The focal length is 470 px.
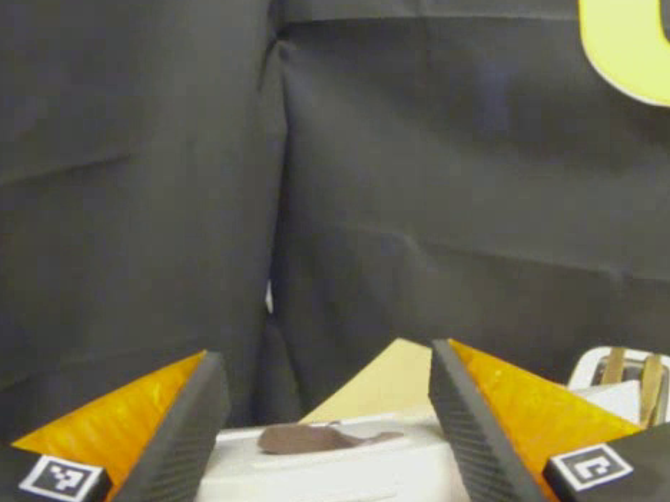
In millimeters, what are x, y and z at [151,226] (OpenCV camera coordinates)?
(-303, -37, 714)

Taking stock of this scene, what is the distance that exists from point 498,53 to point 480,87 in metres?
0.066

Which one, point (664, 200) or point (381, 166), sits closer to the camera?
point (664, 200)

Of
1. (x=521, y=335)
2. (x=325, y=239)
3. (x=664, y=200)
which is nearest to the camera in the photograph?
(x=664, y=200)

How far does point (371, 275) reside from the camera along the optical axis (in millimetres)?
844

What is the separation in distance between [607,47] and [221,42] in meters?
0.612

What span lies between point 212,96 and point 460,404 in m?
0.710

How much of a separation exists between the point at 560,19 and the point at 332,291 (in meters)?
0.683

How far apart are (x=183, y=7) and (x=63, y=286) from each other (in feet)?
1.816

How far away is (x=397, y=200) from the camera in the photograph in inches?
29.90

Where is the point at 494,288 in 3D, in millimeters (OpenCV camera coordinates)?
(260, 77, 719)

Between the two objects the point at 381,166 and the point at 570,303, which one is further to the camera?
the point at 381,166

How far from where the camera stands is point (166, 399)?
122 mm

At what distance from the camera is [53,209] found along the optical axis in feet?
1.960

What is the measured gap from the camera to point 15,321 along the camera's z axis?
0.607 meters

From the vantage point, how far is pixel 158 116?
65.3 cm

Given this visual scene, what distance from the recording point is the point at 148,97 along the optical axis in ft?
2.065

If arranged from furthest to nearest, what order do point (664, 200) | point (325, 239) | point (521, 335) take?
1. point (325, 239)
2. point (521, 335)
3. point (664, 200)

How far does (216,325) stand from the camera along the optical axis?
0.869 m

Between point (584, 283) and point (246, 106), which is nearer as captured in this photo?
point (584, 283)

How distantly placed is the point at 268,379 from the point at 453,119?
75.1 cm

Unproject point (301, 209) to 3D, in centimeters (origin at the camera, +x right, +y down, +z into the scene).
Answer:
(-6.5, -9.0, 88.0)

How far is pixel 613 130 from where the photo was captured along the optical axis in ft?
1.744
